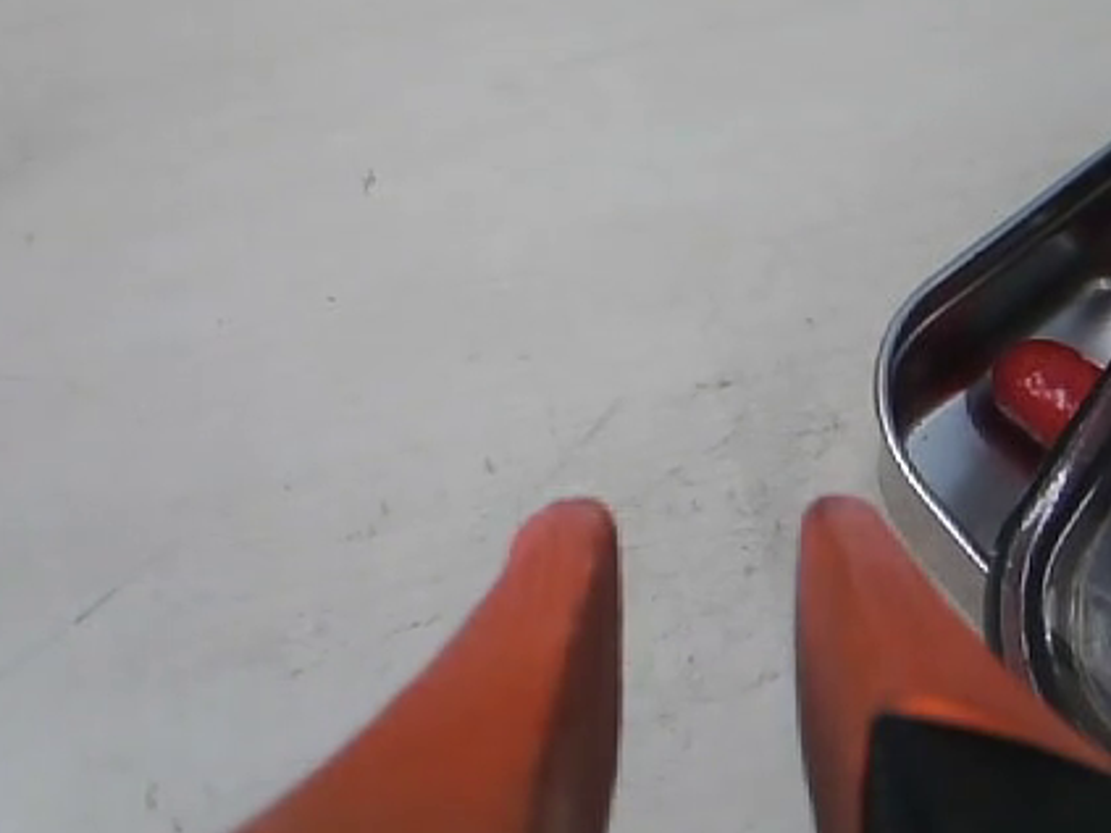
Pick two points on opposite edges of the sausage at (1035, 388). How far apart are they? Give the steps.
True span ≈ 2.6 cm
Edges: (1009, 425), (1066, 346)
Span in the image = √((1066 - 1009)² + (425 - 346)²) = 97 px
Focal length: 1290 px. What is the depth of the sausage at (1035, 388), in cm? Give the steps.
Distance = focal length · true span / span in the image = 1290 · 2.6 / 97 = 34.6 cm
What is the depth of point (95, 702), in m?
0.315
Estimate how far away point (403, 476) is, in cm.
34.7
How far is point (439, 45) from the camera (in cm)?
41.4
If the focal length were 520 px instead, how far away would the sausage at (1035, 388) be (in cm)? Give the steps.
Distance = focal length · true span / span in the image = 520 · 2.6 / 97 = 13.9 cm
